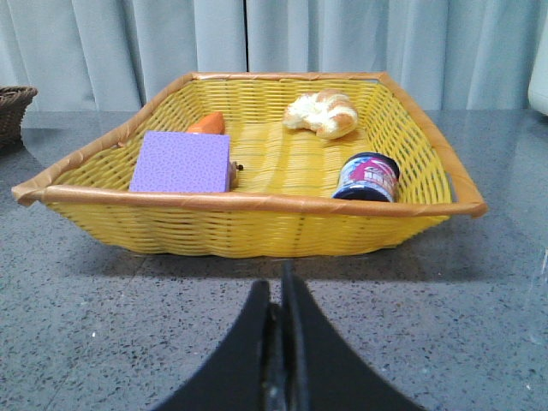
Operator: Work out whether point <478, 211> or point <268, 365> is the more distant one.
Robot: point <478, 211>
Operator: Tell me how far into the scene point <280, 264> sits, measured from the camera. Give it in cm. Number only.
Robot: 29.8
Operator: Quick one: point <214, 259> or point <25, 192>, which is farther out from the camera?
Robot: point <214, 259>
Operator: Quick one: depth of point <510, 280> (cm)? Number only.
Robot: 27.7
